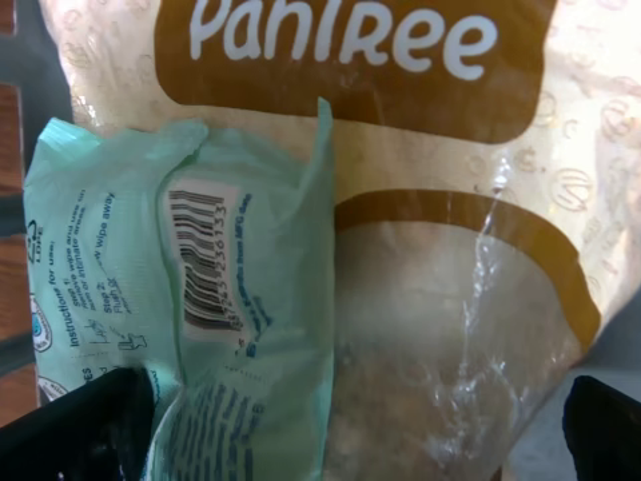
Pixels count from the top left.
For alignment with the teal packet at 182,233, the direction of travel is left.
